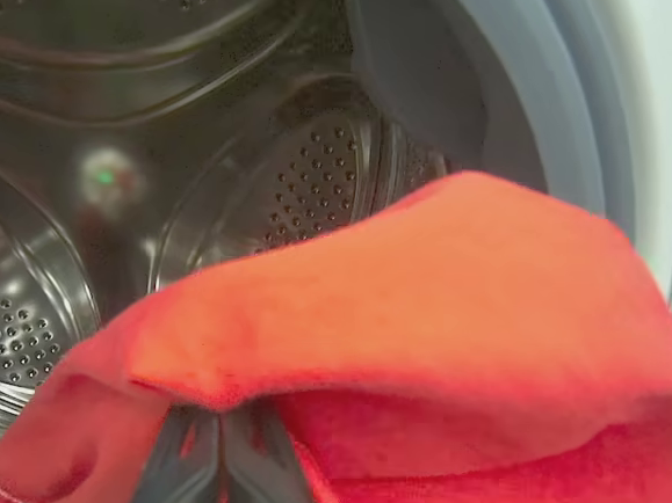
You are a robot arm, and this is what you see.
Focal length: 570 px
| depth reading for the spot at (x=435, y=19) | 154 millimeters |
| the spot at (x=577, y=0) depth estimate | 159 millimeters |
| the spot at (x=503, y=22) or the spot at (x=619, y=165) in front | The spot at (x=503, y=22) |
